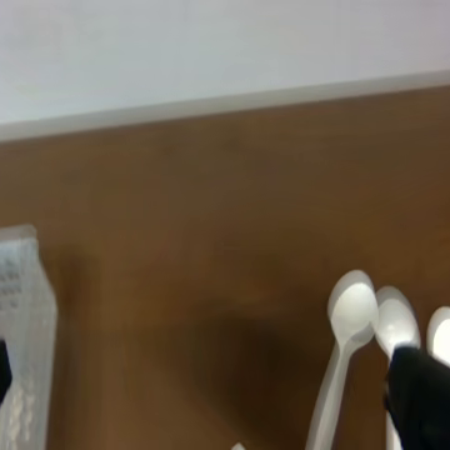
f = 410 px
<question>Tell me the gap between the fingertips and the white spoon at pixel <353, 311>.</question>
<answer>30 cm</answer>
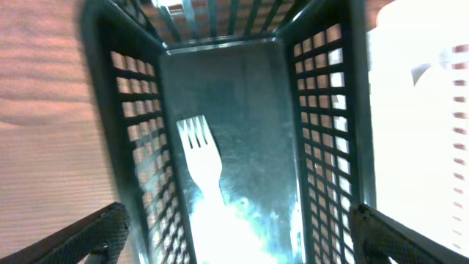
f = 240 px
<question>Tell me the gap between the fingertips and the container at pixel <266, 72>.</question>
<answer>13 cm</answer>
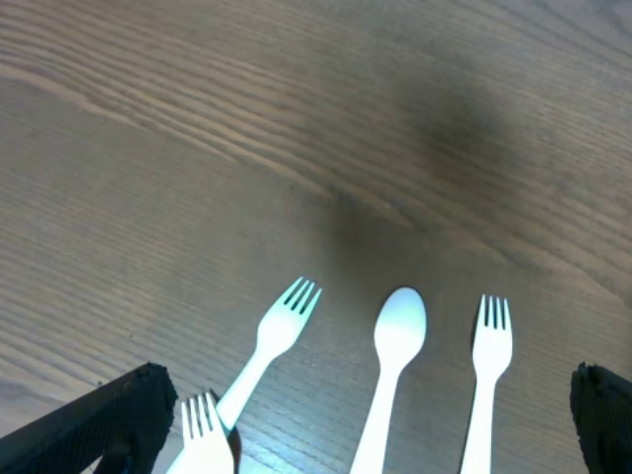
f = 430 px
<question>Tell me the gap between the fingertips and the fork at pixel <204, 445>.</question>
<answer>22 cm</answer>
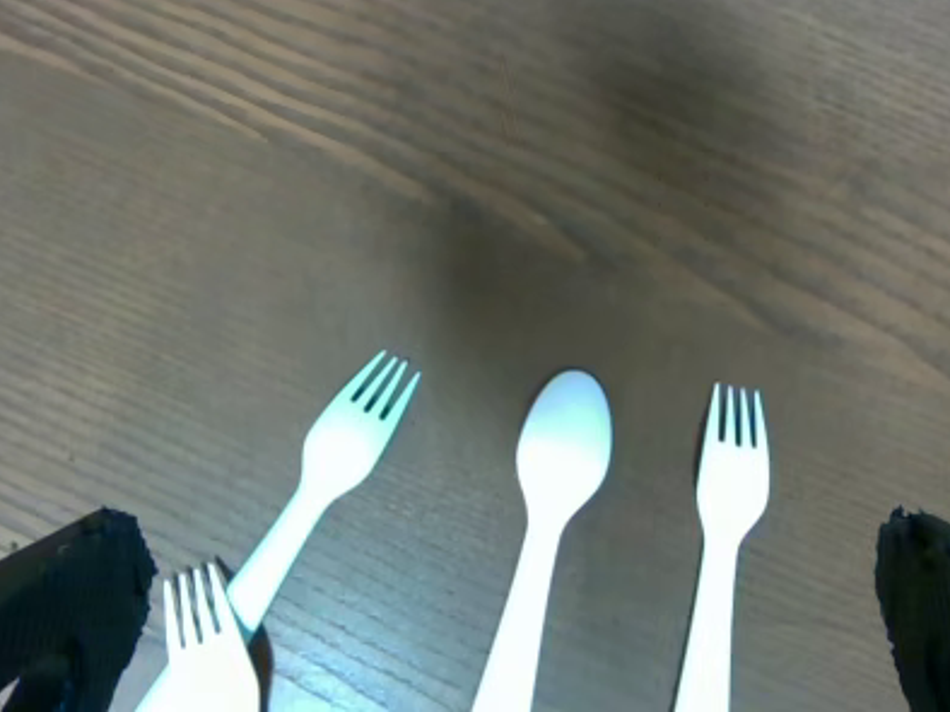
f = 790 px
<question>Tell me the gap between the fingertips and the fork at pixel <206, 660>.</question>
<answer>22 cm</answer>
